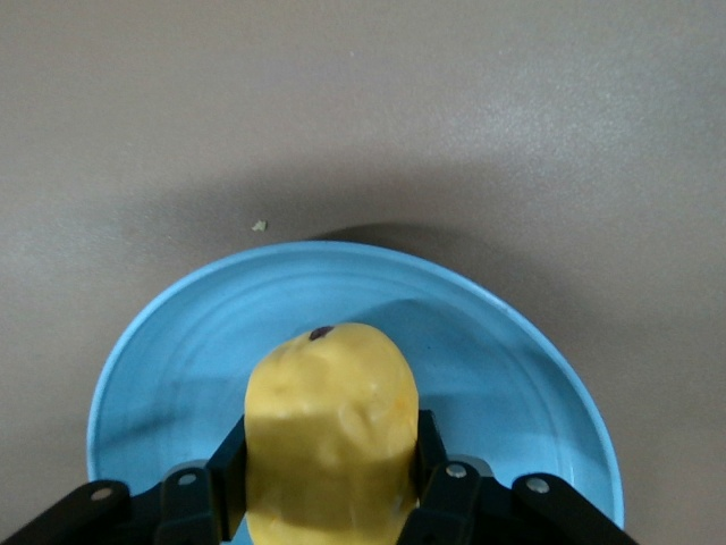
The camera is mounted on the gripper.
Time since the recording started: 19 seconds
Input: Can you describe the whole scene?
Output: A yellow, potato-like object sits between the black fingers of a gripper, over a round blue plate. The plate rests on a plain greyish-beige surface, with a tiny pale crumb lying beyond its rim.
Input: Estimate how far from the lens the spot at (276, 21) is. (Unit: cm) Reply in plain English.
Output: In this image, the depth of the spot at (276, 21) is roughly 15.3 cm.
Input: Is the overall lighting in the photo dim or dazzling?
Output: Dim
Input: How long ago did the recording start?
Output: The recording started 19 seconds ago.
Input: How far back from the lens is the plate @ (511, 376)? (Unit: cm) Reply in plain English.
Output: The photo places the plate @ (511, 376) at a depth of 15.7 cm.
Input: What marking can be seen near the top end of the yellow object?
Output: A small dark spot
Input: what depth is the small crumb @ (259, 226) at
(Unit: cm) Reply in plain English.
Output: The distance from the camera to the small crumb @ (259, 226) is 16.9 cm.
